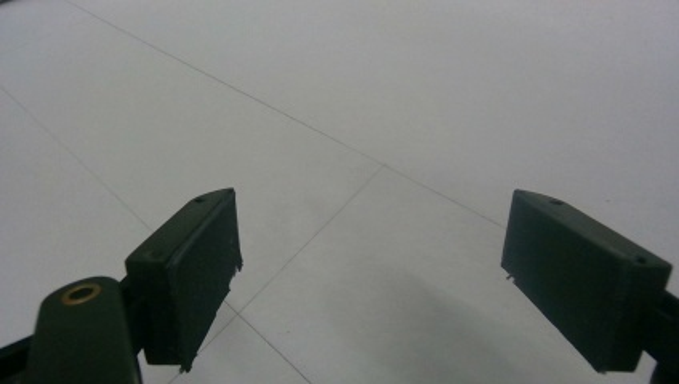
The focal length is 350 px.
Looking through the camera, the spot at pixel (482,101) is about 19.8 cm away.
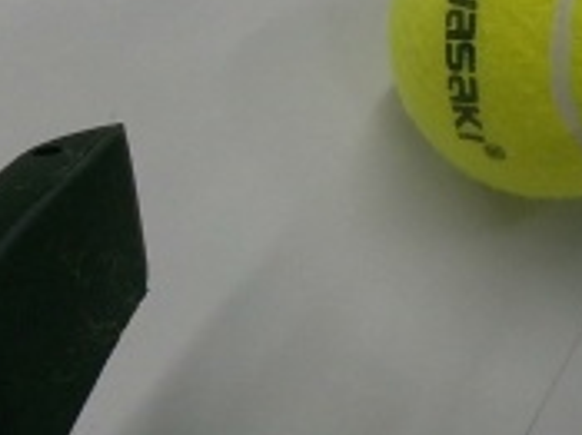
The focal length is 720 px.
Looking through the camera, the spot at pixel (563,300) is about 14.8 cm away.
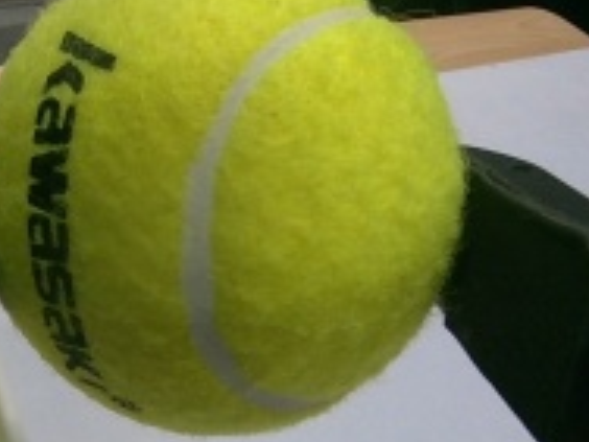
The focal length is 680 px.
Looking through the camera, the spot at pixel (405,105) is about 7.4 cm away.
